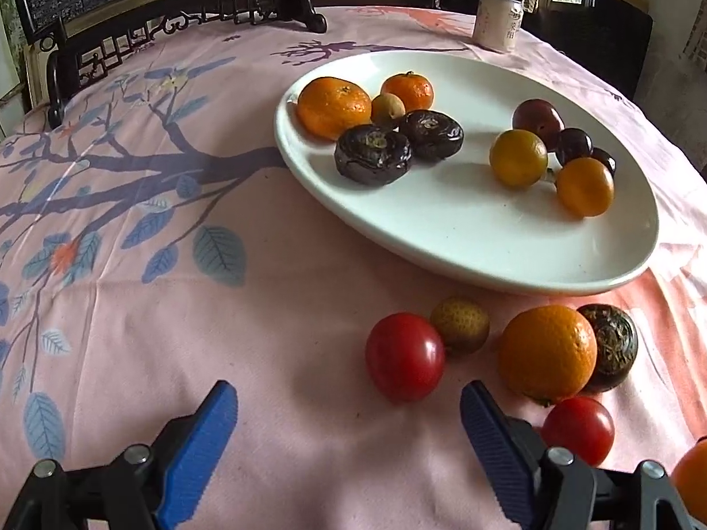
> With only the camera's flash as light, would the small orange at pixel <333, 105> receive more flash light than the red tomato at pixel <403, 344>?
no
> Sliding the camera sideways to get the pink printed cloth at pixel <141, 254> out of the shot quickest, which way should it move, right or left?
right
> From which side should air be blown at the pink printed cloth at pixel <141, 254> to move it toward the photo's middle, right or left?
left
